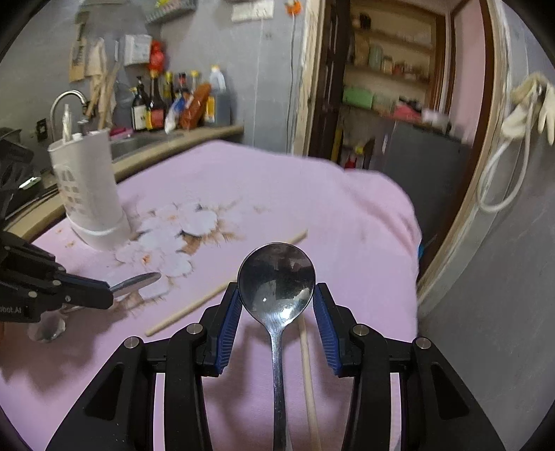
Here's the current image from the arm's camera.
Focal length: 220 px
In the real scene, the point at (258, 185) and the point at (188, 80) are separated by 79.3 cm, point to point.
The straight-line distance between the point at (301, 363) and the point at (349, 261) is 11.8 cm.
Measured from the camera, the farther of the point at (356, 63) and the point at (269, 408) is the point at (356, 63).
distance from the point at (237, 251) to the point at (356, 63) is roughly 199.0 cm
